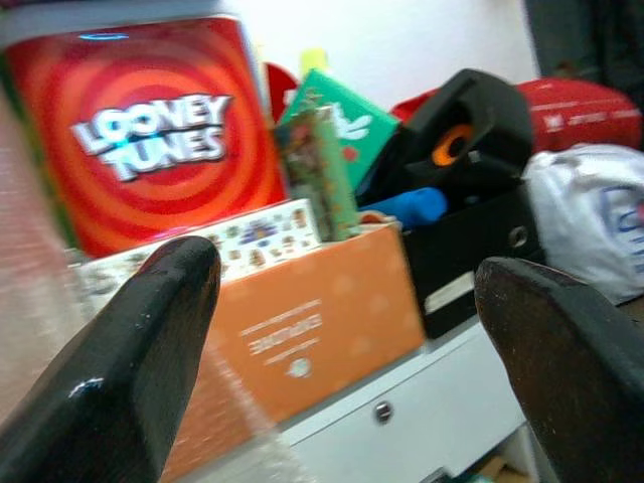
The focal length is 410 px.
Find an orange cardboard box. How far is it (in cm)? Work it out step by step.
Location: (303, 327)
Endpoints: (241, 278), (310, 407)
Apparent size = √((310 - 241)² + (407 - 278)²) = 146 px
Physical size ≈ 13.8 cm
Depth = focal length · physical size / apparent size = 410 · 13.8 / 146 = 38.8 cm
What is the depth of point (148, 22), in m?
0.376
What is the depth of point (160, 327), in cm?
6.5
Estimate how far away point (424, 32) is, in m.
0.889
